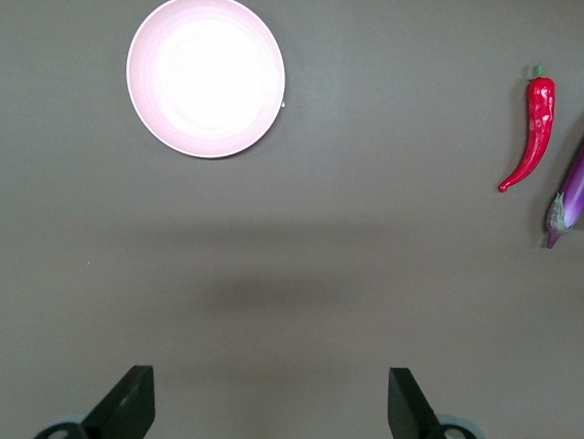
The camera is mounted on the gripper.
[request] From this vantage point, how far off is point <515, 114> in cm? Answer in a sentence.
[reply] Point <515, 114> sits about 55.1 cm away.
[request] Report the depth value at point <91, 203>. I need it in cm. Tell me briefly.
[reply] Somewhere near 54.8 cm.
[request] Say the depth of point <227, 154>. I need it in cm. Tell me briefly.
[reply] Roughly 52.9 cm from the viewpoint.
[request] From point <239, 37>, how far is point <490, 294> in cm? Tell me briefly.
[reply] Roughly 51.3 cm.
